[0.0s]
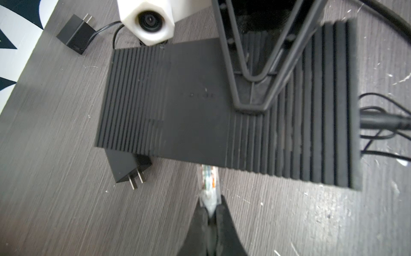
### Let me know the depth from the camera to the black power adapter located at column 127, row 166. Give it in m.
Seen from the camera, the black power adapter located at column 127, row 166 lies at a depth of 0.163 m.

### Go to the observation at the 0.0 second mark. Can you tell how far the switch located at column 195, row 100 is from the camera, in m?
The z-distance from the camera to the switch located at column 195, row 100 is 0.083 m.

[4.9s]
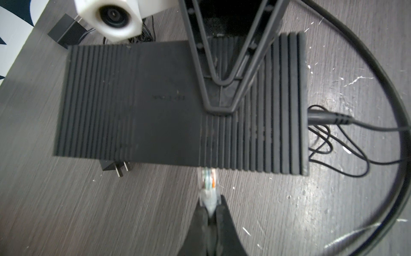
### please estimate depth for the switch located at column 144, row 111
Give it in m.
By my estimate, the switch located at column 144, row 111 is 0.084 m from the camera.

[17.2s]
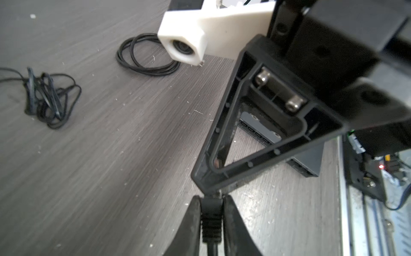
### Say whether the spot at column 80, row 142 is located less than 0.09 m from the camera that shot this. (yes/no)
no

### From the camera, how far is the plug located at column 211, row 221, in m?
The plug located at column 211, row 221 has a depth from the camera of 0.081 m.

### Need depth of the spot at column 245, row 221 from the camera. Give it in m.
In this image, the depth of the spot at column 245, row 221 is roughly 0.186 m.

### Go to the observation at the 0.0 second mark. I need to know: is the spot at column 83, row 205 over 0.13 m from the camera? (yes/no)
yes

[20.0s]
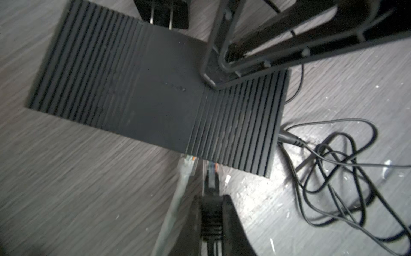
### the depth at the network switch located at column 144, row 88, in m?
The network switch located at column 144, row 88 is at a depth of 0.088 m.

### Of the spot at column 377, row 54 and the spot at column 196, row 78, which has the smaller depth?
For the spot at column 377, row 54 versus the spot at column 196, row 78, closer to the camera is the spot at column 196, row 78.

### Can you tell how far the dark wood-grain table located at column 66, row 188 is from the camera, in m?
From the lens, the dark wood-grain table located at column 66, row 188 is about 0.100 m away.

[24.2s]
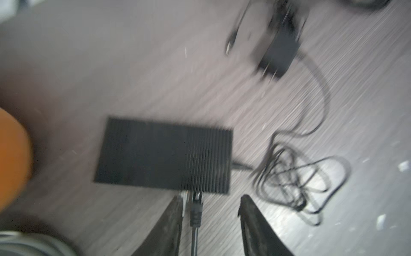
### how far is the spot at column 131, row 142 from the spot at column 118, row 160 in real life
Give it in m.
The vector from the spot at column 118, row 160 to the spot at column 131, row 142 has a length of 0.021 m.

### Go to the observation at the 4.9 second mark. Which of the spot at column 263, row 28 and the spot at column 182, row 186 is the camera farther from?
Of the spot at column 263, row 28 and the spot at column 182, row 186, the more remote from the camera is the spot at column 182, row 186.

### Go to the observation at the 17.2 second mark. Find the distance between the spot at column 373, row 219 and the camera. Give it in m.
From where the picture was taken, the spot at column 373, row 219 is about 0.233 m away.

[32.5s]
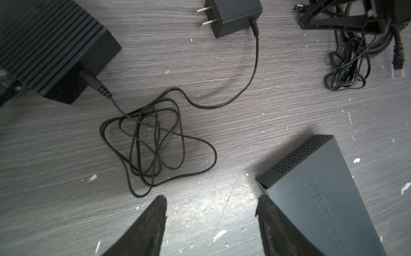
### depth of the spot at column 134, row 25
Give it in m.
The spot at column 134, row 25 is at a depth of 0.142 m.

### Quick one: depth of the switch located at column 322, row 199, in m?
The camera sees the switch located at column 322, row 199 at a depth of 0.156 m.

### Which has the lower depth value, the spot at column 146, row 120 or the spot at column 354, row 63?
Comparing the spot at column 146, row 120 and the spot at column 354, row 63, the smaller distance from the camera belongs to the spot at column 146, row 120.

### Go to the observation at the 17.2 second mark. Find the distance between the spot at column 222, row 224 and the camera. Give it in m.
From the lens, the spot at column 222, row 224 is about 0.080 m away.

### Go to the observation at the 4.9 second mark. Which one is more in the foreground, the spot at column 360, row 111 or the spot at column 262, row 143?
Between the spot at column 360, row 111 and the spot at column 262, row 143, the one closer to the camera is the spot at column 262, row 143.

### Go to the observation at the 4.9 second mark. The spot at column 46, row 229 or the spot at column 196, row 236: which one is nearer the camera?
From the camera's viewpoint, the closer of the spot at column 46, row 229 and the spot at column 196, row 236 is the spot at column 196, row 236.

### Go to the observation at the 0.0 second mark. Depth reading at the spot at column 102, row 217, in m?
The distance between the camera and the spot at column 102, row 217 comes out to 0.184 m.

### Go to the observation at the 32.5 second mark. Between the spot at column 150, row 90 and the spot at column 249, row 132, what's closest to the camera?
The spot at column 150, row 90 and the spot at column 249, row 132 differ in depth, and the closer of them is the spot at column 150, row 90.

